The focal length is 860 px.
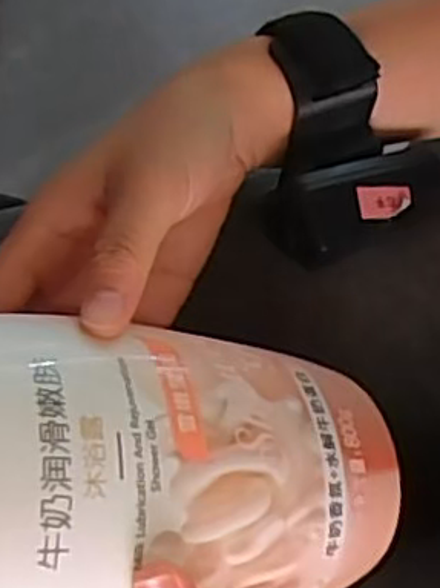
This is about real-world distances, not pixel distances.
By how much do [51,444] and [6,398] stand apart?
16 millimetres

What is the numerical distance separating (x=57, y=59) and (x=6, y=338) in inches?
27.98

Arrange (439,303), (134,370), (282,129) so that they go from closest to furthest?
(134,370)
(282,129)
(439,303)

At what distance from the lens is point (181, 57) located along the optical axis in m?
0.91

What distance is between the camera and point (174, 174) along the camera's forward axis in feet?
0.90

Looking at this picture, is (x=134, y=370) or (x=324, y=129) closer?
(x=134, y=370)

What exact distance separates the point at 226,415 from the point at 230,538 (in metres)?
0.03

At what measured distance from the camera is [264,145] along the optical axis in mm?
332

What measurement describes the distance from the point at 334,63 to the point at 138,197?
102mm

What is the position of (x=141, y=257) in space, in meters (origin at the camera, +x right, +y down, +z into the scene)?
(-0.024, -0.011, 0.258)

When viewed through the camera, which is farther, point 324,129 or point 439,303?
point 439,303

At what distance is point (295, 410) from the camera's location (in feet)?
0.90

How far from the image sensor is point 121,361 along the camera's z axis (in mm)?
245

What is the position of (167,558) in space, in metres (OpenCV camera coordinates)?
(-0.014, 0.068, 0.234)

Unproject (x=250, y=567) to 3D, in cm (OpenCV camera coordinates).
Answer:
(0.7, 7.4, 25.2)

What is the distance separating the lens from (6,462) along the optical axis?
21.1 cm

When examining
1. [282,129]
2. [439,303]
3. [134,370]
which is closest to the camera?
[134,370]

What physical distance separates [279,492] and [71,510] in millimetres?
67

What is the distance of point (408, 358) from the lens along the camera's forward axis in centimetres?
36.5

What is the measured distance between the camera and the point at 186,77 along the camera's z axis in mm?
304

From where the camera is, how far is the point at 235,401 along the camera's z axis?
0.26 m

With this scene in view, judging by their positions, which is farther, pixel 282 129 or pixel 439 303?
pixel 439 303

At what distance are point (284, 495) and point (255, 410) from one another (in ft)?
0.08
